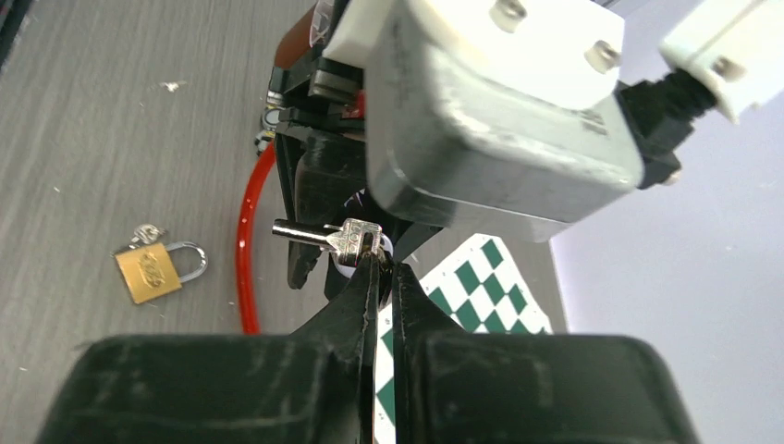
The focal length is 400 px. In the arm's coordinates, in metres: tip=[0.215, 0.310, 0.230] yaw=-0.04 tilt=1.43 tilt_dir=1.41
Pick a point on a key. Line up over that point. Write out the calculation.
Key: at (357, 239)
Spot straight below the gripper: (200, 352)
Offset right in the picture ≈ -0.008 m (as if seen from straight overhead; perspective puts the point's pixel right of the landing spot)
Offset up in the picture ≈ 0.014 m
Picture right, in the arm's axes = (cos(yaw), sin(yaw)) = (cos(-0.04), sin(-0.04)) = (0.999, -0.040)
Picture up, in the arm's axes = (-sin(yaw), cos(yaw)) = (0.040, 0.999)
Move = offset right * picture right + offset up * picture up = -0.008 * (0.999, -0.040) + 0.014 * (0.040, 0.999) = (-0.007, 0.014) m
New position = tip + move = (0.215, 0.310) + (-0.007, 0.014) = (0.208, 0.324) m
Distance to move = sqrt((-0.007)^2 + 0.014^2) = 0.016 m
Lined up before moving (within 0.02 m)? 0.016 < 0.02, so yes
